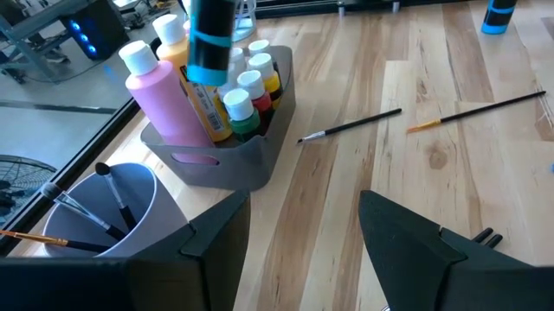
Query: In an unaltered print of this photo, which half, left or right, should you tell a friend to check for the pink bottle @ (163, 105)?
Result: left
Query: From the camera's view, if the gripper moved a little leftward, would the space between it and the pink bottle @ (163, 105) get larger or smaller?
Result: smaller
